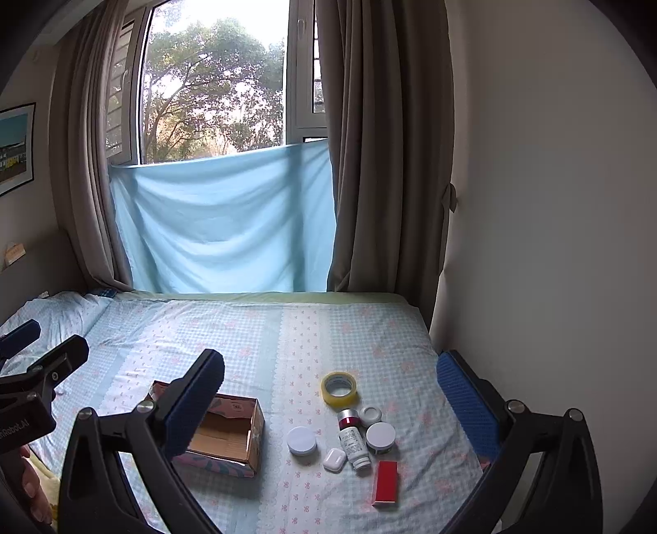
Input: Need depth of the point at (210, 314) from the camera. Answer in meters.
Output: Around 0.942 m.
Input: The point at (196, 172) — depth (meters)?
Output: It's roughly 1.014 m from the lens.
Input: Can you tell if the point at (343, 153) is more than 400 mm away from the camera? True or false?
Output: True.
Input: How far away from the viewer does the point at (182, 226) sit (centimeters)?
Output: It's roughly 112.3 cm from the lens.
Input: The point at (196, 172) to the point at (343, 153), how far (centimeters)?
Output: Best guess: 72.9 cm.
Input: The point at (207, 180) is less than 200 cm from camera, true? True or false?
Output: True.
